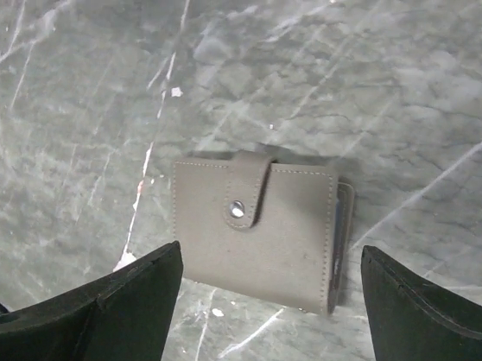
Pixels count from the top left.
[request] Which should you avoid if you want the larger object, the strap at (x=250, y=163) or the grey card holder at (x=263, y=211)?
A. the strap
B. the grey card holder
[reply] A
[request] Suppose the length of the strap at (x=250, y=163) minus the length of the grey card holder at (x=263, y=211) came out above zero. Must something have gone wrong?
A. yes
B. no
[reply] A
